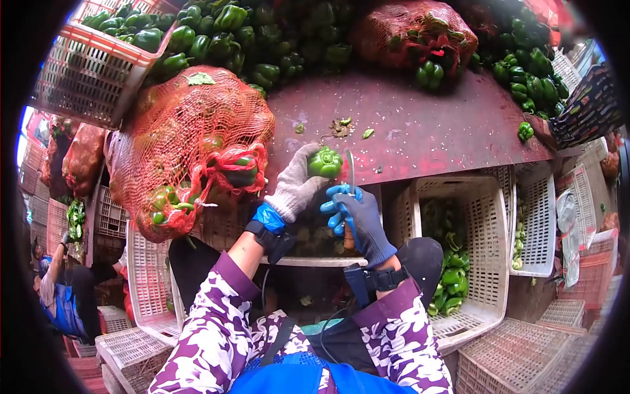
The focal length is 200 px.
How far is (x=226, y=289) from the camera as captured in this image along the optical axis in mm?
269

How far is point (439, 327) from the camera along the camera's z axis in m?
0.482

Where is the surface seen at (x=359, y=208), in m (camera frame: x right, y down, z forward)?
(0.053, 0.025, 0.311)

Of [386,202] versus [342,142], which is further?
[386,202]

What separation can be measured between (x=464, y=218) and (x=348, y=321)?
2.126ft

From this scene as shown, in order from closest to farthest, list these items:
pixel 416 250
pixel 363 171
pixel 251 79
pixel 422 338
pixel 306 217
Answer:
pixel 422 338
pixel 416 250
pixel 363 171
pixel 251 79
pixel 306 217

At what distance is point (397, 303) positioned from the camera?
0.861ft

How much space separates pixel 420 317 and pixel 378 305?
74mm

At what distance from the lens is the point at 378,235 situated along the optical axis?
0.294 meters

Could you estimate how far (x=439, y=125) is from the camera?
470 mm

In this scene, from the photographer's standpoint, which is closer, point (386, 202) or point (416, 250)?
point (416, 250)

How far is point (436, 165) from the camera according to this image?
0.438m

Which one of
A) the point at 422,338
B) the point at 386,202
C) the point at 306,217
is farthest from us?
the point at 386,202

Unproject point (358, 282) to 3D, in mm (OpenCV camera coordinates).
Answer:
(54, 148, 306)

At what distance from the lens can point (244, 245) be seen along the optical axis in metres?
0.319

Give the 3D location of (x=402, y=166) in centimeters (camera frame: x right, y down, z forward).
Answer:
(17.7, -6.1, 44.1)

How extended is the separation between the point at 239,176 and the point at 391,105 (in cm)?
42.9

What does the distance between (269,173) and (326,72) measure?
14.22 inches

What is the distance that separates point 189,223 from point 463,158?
0.639 metres

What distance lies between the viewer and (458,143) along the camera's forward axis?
453mm

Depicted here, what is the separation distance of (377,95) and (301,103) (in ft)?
0.707

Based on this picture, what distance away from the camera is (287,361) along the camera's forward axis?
0.282m

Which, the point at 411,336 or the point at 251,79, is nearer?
the point at 411,336
